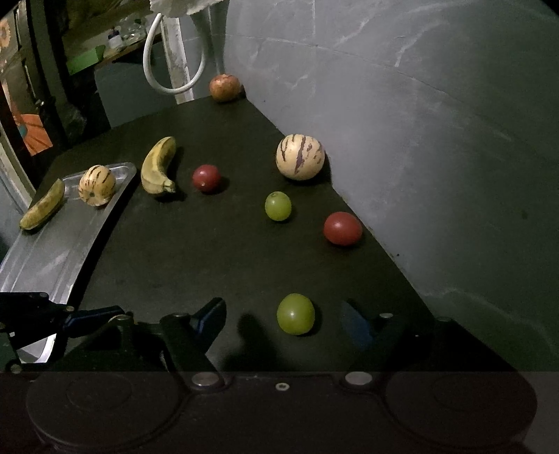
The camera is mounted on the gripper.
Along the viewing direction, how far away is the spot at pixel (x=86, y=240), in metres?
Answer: Estimated at 0.243 m.
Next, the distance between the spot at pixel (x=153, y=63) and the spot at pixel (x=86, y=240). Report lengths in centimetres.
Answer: ~103.3 cm
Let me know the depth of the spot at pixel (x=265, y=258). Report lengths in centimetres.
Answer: It's 22.0 cm away.
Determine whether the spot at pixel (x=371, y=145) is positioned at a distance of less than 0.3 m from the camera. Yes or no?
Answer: Yes
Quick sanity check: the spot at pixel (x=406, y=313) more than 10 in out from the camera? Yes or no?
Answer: No
